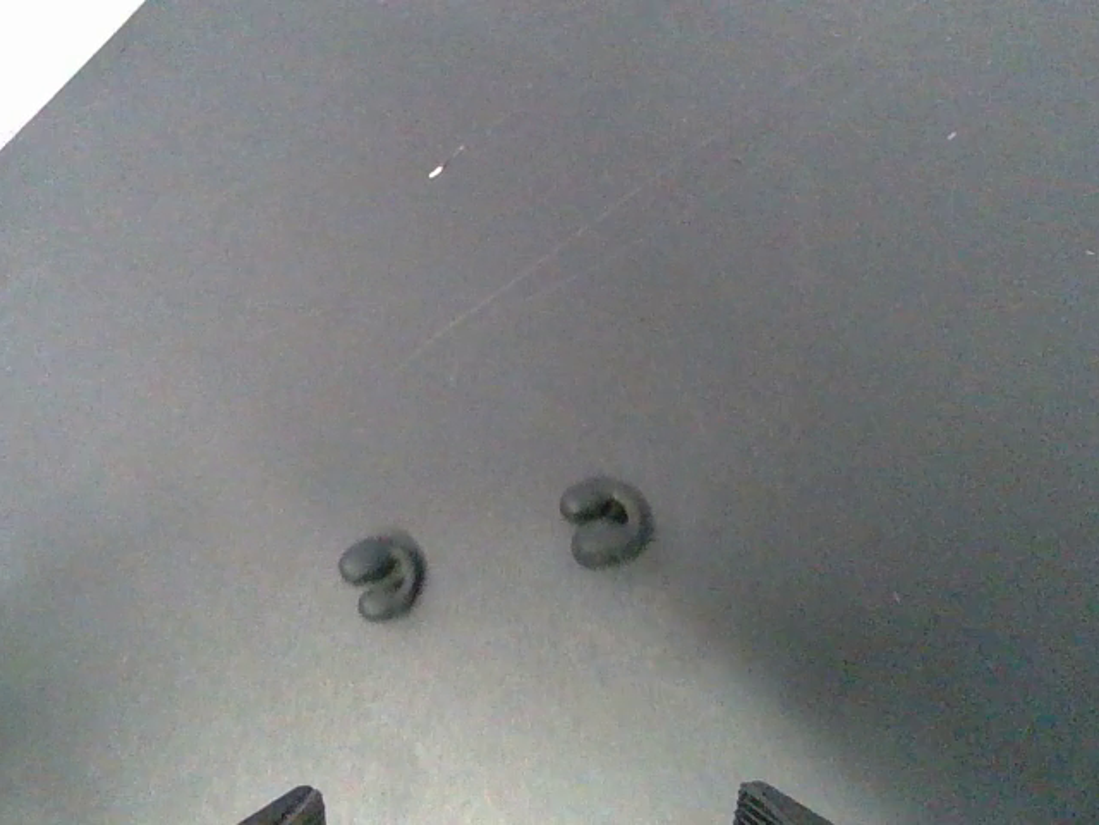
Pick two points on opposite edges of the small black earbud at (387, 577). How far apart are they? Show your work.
True span ≈ 2.6 cm
Endpoints: (369, 539), (404, 612)
Span in pixels = √((404 − 369)² + (612 − 539)²) = 81 px
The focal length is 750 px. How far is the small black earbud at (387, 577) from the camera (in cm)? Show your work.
Depth = focal length × true span ÷ span in pixels = 750 × 2.6 ÷ 81 = 24.1 cm
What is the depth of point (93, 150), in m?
0.396
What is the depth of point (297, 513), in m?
0.263
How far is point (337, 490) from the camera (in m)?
0.260
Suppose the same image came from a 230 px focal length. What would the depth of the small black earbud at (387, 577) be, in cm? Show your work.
Depth = focal length × true span ÷ span in pixels = 230 × 2.6 ÷ 81 = 7.4 cm
